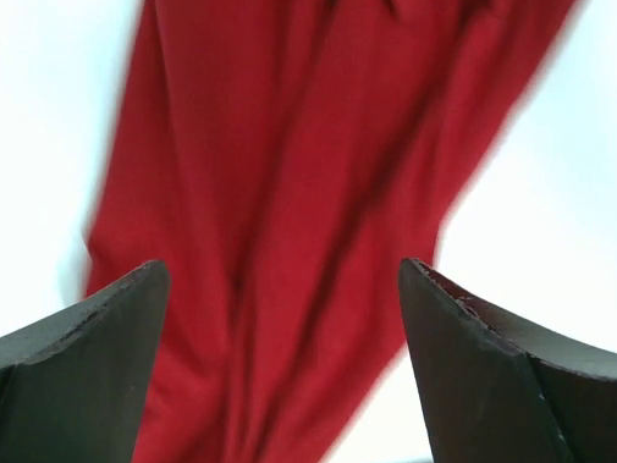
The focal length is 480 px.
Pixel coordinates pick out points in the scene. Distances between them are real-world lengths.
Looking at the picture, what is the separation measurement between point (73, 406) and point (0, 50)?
0.219 metres

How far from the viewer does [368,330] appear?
297mm

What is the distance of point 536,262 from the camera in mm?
312

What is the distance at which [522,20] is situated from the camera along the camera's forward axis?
25.3cm

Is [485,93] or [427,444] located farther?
[427,444]

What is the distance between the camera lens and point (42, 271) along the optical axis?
265 millimetres

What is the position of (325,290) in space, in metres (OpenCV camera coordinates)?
(0.010, 0.034, 0.287)

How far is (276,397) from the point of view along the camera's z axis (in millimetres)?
303

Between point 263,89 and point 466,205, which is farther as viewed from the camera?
point 466,205

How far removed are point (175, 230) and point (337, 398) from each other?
0.147 meters

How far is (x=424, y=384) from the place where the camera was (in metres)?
0.125

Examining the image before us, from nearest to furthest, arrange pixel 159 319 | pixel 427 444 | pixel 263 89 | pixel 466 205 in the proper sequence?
pixel 159 319 < pixel 263 89 < pixel 466 205 < pixel 427 444

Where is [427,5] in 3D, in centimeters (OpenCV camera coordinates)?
(6.0, -11.6, 24.3)

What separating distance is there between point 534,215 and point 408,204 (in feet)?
0.284

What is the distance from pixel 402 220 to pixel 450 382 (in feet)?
0.587

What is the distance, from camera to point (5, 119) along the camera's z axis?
23.7cm

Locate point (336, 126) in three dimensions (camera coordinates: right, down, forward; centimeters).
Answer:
(1.5, -5.7, 25.8)

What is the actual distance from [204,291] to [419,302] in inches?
6.88

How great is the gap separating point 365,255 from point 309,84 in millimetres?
102

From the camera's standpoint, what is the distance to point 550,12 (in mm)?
251

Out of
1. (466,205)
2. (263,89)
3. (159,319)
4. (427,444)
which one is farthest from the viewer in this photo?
(427,444)

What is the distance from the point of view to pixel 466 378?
0.095 m
